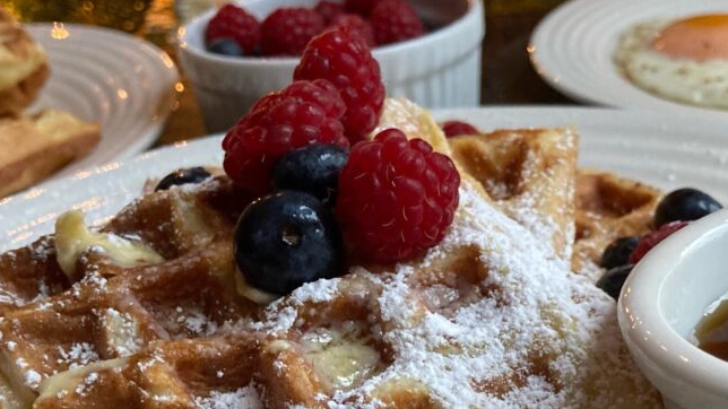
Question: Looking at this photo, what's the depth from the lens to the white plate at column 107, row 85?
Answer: 49.3 cm.

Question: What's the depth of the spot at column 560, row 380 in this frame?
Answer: 24.5 cm.

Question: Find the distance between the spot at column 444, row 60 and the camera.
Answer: 45.0 cm.

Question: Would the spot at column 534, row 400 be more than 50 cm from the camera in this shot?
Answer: No.

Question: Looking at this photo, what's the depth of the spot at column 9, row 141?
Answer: 42.7 cm.

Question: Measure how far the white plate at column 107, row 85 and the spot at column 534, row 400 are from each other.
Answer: 28.6 cm.

